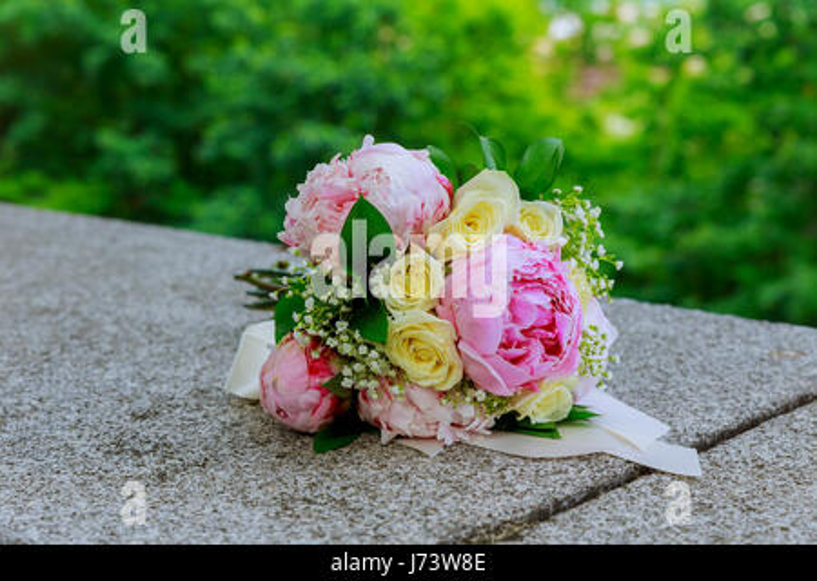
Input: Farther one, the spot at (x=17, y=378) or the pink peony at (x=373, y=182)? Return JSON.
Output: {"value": "spot at (x=17, y=378)"}
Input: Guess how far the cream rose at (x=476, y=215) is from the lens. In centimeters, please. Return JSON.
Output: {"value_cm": 98.6}
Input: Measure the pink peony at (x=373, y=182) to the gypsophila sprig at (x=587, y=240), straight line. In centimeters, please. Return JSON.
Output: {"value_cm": 16.8}
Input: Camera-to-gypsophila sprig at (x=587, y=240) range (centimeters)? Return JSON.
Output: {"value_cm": 103.2}
